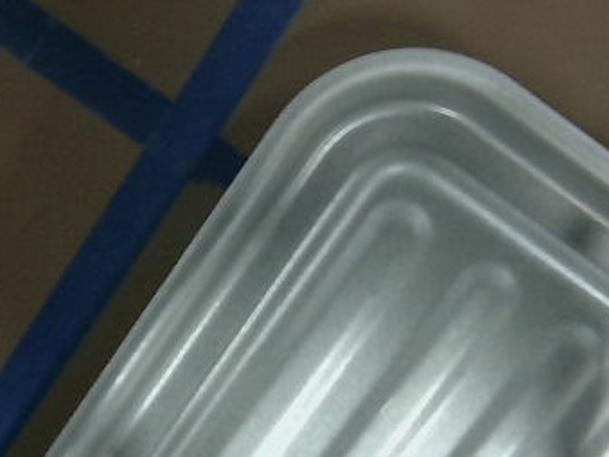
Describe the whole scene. The rounded corner of a shiny silver tray with raised ridges on its base fills much of the view. It rests on a brown surface, where strips of blue tape cross at the left.
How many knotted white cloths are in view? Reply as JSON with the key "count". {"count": 0}
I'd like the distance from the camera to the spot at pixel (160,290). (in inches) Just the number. 5.8
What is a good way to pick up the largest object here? Grip it by its raised rim.
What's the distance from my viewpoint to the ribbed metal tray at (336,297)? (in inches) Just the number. 6.1
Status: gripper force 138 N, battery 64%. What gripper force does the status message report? 138 N
